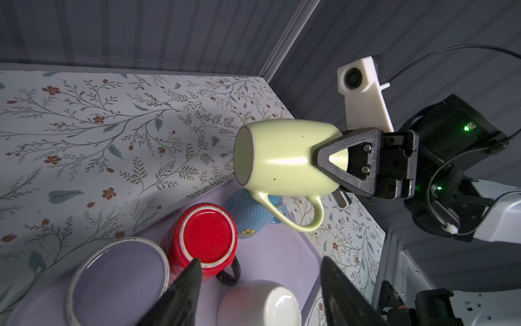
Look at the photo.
Leaving out the nearer of the blue mug at pixel [252, 216] and the handle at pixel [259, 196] to the camera, is the handle the one left? no
Once the picture is rotated 180 degrees, which would have the smaller top-origin y pixel value, the pale green mug at pixel [275, 145] or the handle? the handle
